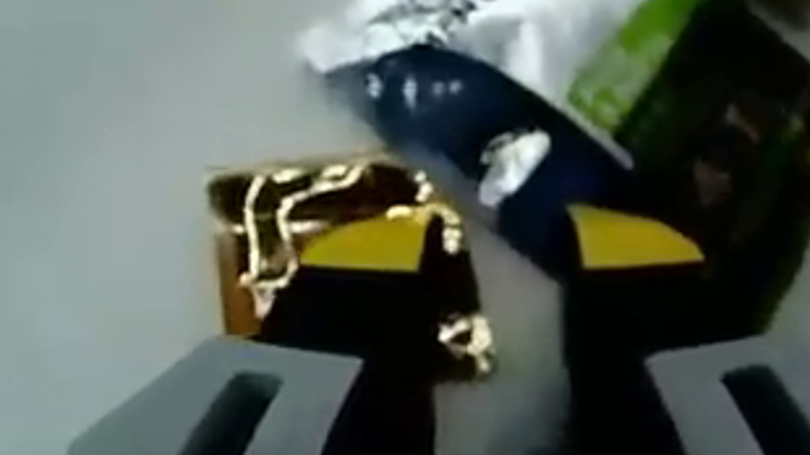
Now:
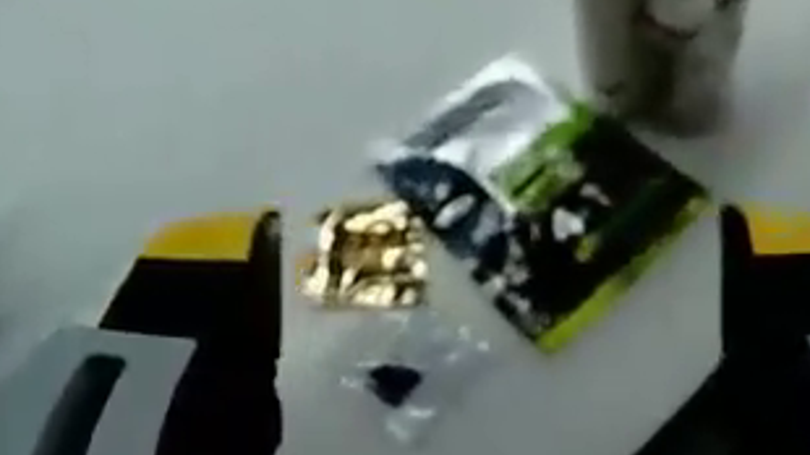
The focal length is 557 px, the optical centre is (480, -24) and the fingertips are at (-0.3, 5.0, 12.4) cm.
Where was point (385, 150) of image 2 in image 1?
[324, 45]
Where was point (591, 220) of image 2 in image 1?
[739, 172]
